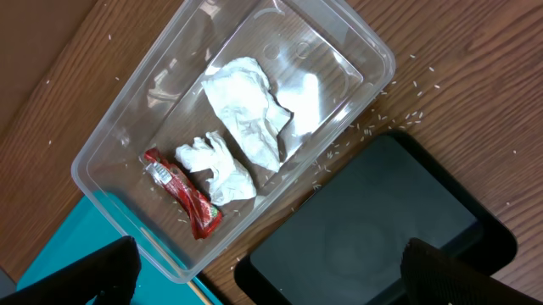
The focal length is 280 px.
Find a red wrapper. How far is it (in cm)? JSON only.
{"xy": [170, 178], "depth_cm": 36.6}
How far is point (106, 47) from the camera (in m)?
0.39
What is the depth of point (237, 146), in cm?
35.3
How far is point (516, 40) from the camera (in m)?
0.28
